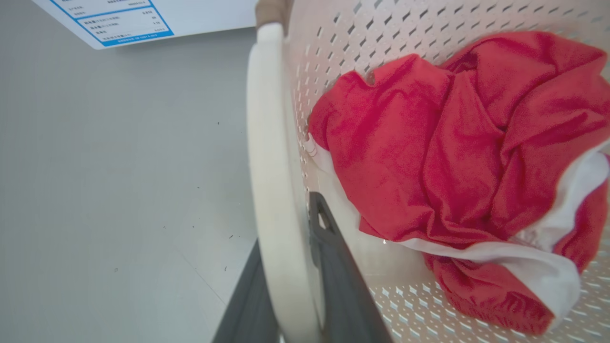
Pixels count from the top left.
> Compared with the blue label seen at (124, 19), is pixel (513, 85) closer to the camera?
Yes.
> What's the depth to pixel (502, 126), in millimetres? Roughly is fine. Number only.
156
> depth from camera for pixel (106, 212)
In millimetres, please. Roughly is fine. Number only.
200
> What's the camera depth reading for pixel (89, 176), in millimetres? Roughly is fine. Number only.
198
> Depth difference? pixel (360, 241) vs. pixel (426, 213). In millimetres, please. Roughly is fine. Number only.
27
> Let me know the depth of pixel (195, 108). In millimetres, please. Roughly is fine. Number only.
206
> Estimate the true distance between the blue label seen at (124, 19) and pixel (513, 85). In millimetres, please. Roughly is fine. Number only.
321
